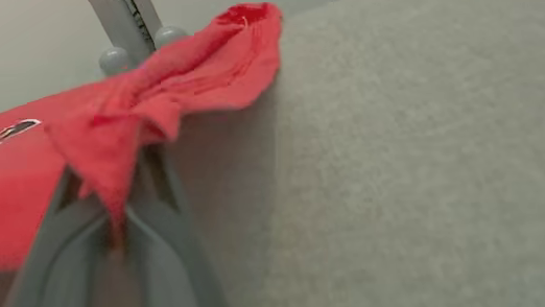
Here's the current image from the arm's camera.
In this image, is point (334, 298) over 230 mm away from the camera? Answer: No.
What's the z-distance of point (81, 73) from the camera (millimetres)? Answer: 575 mm.
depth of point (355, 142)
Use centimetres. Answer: 21.1 cm.
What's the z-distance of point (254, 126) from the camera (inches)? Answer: 9.1 in.
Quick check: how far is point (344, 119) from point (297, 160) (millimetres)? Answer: 28 mm.
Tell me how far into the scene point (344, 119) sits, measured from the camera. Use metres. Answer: 0.222 m.
